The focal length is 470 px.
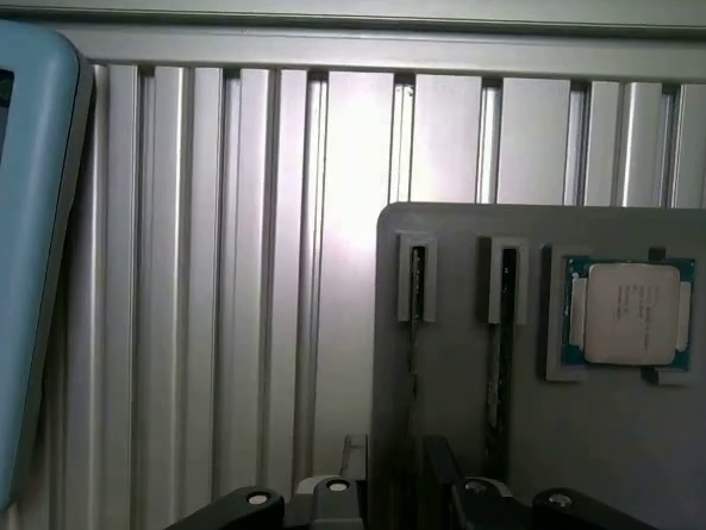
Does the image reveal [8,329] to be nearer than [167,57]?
Yes

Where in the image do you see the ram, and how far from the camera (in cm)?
(414,294), 18.6 cm

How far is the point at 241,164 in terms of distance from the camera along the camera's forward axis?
218 millimetres

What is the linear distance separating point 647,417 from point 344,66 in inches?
8.22

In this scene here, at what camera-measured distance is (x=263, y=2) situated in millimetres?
214

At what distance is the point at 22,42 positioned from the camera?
18.8 centimetres

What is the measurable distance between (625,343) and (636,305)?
0.016 meters

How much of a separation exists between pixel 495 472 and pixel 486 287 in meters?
0.084

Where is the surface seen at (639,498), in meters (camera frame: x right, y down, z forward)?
(0.130, 0.105, 0.205)

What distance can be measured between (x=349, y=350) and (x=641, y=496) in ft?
0.483

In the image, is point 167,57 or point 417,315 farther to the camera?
point 167,57

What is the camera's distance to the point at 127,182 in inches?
8.69

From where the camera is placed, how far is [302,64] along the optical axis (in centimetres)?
21.5

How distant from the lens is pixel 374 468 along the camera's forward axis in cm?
21.2

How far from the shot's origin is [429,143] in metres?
0.213

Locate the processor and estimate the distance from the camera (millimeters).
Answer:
(629,313), 191 millimeters

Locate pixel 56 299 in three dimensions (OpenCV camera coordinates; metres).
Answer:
(-0.142, 0.017, 0.224)

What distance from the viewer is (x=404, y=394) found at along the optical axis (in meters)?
0.210
